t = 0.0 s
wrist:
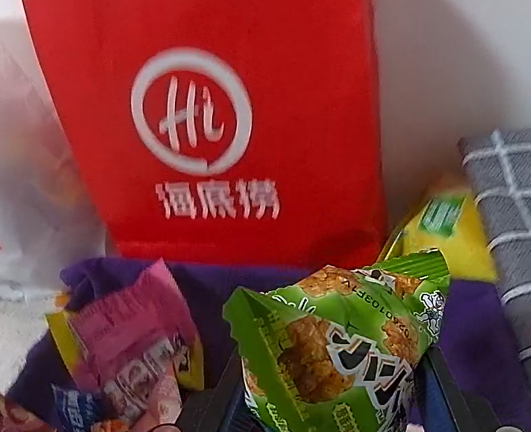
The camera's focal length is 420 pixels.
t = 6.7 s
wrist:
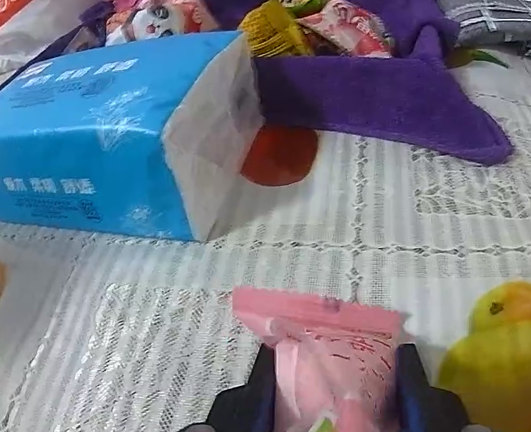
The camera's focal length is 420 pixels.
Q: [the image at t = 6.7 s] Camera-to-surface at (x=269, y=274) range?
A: Approximately 15.3 cm
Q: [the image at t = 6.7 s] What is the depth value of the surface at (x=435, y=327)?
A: Approximately 12.5 cm
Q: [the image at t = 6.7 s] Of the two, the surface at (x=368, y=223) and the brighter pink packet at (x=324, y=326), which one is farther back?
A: The surface at (x=368, y=223)
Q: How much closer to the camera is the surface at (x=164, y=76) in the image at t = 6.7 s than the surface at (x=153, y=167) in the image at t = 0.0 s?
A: 13.3 cm
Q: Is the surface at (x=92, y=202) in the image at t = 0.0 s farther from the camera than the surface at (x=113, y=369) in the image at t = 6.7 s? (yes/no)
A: Yes
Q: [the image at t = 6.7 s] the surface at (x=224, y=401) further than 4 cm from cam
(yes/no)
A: Yes
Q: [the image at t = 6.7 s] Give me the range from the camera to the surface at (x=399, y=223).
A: Approximately 16.0 cm
